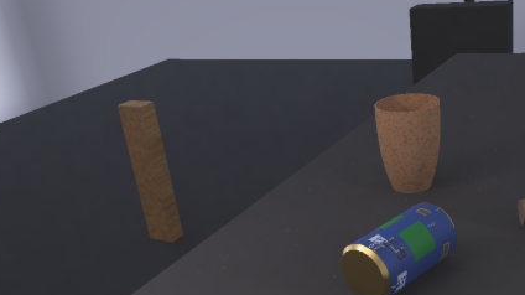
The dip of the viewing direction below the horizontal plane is 19 degrees.
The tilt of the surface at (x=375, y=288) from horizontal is 90 degrees.
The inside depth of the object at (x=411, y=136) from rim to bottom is 115 mm.
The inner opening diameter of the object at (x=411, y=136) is 83 mm.
